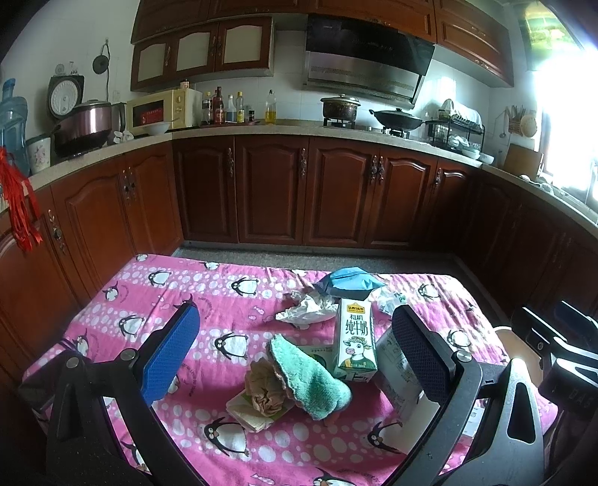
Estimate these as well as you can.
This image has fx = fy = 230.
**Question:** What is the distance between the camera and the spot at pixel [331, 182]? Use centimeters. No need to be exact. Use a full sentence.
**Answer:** The spot at pixel [331, 182] lies at roughly 125 centimeters from the camera.

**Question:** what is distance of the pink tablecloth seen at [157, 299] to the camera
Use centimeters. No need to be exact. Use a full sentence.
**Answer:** Relative to the camera, the pink tablecloth seen at [157, 299] sits at a depth of 37 centimeters.

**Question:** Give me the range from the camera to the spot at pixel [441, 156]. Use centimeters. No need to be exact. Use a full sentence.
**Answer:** In camera coordinates, the spot at pixel [441, 156] has a depth of 113 centimeters.

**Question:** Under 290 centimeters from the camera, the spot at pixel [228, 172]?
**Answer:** yes

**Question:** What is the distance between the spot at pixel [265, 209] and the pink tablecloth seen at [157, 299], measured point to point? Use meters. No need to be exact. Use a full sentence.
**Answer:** The distance of the spot at pixel [265, 209] from the pink tablecloth seen at [157, 299] is about 1.01 meters.

